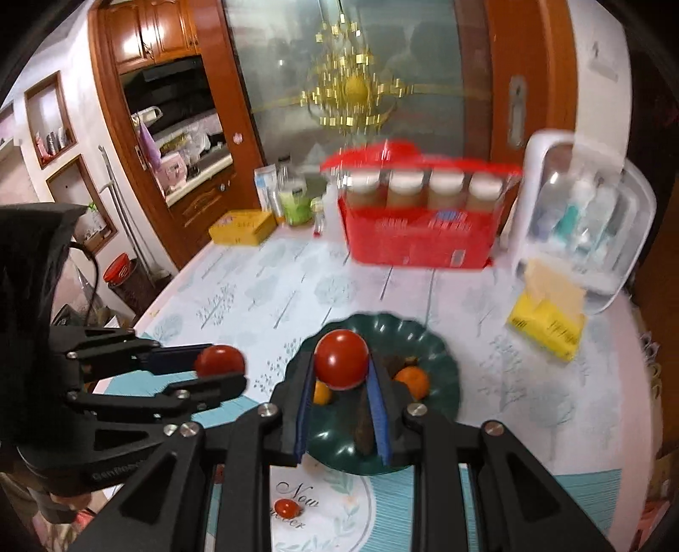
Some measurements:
For my lab report, what is the width of the red tomato at (340, 355), in inches? Just the number.
0.9
Distance, the green plate at (387, 334) to the red tomato at (340, 355), in inches? Just the number.
11.2
